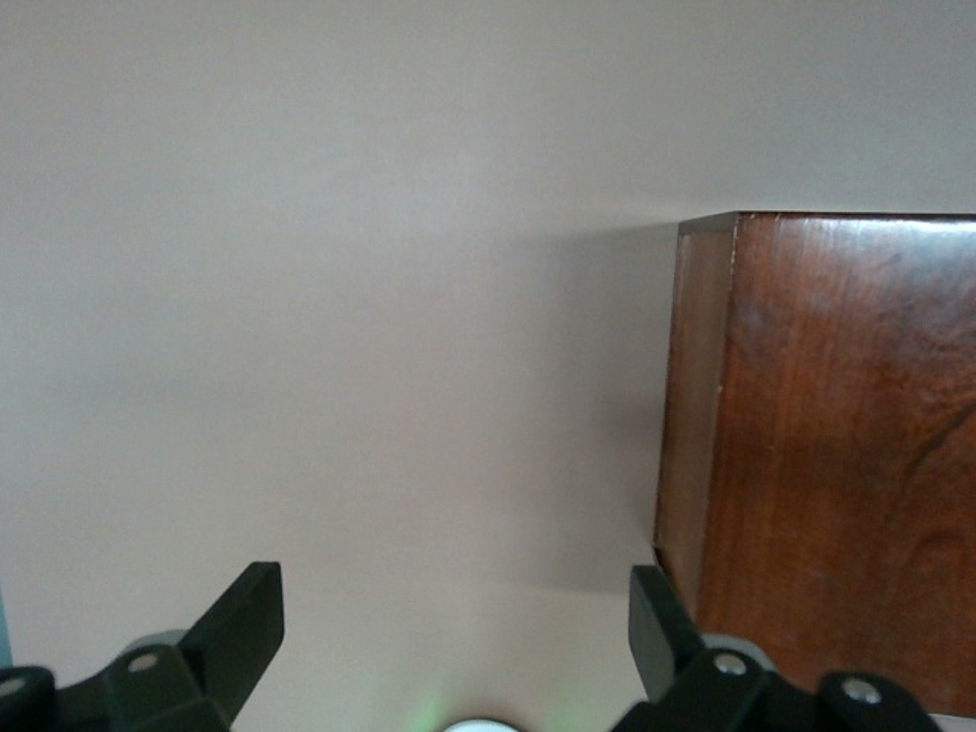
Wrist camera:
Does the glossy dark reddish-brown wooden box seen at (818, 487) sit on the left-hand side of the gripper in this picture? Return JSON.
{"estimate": false}
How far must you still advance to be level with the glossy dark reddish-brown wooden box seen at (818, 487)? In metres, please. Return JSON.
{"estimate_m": 0.227}
